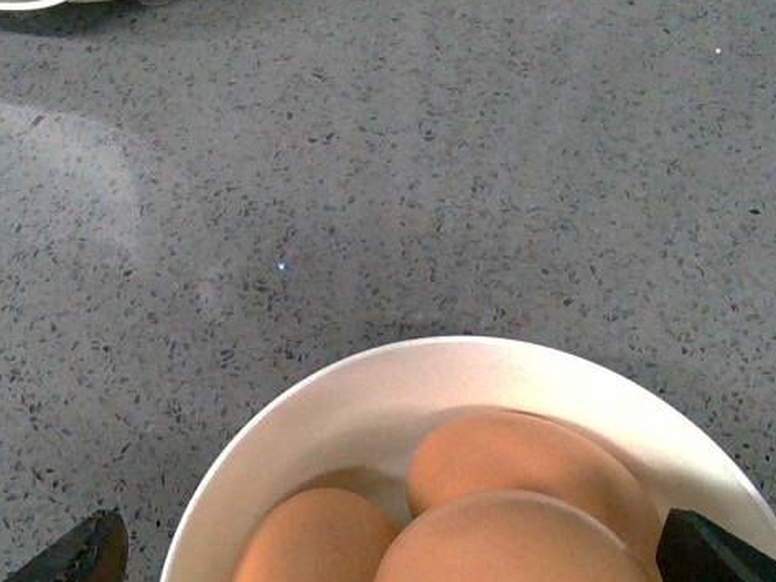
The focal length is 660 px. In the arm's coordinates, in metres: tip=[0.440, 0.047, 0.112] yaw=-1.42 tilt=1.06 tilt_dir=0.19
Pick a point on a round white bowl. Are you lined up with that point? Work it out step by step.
Round white bowl: at (346, 427)
Spot straight below the gripper: (378, 531)
Gap right in the image ≈ -0.005 m
Gap up in the image ≈ 0.032 m
Image right, in the arm's axes = (cos(yaw), sin(yaw)) = (cos(-1.42), sin(-1.42)) = (0.150, -0.989)
Image up, in the arm's axes = (-sin(yaw), cos(yaw)) = (0.989, 0.150)
Move = gap right × image right + gap up × image up = -0.005 × (0.150, -0.989) + 0.032 × (0.989, 0.150) = (0.031, 0.010) m
New position = tip + move = (0.440, 0.047) + (0.031, 0.010) = (0.471, 0.057) m
Length of the move = √(0.031² + 0.010²) = 0.033 m
Lined up (within 0.02 m)? 0.033 ≥ 0.02, so no
